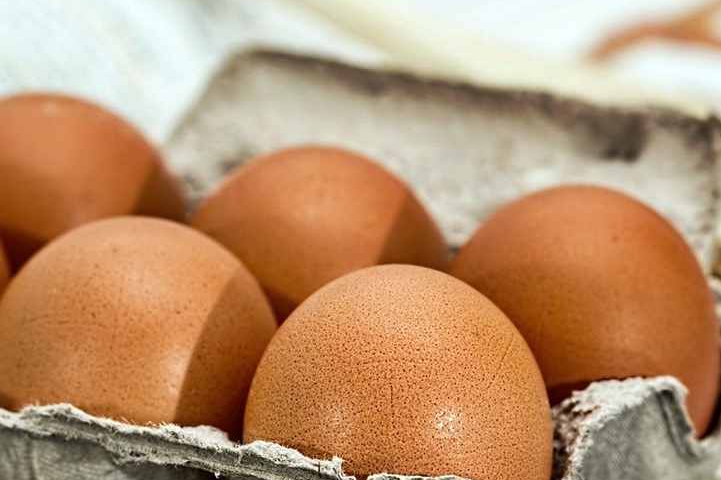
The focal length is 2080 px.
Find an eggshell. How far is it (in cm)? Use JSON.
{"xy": [407, 386], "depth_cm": 29.5}
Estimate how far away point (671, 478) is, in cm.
33.2
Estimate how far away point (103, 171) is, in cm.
35.5
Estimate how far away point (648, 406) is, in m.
0.32
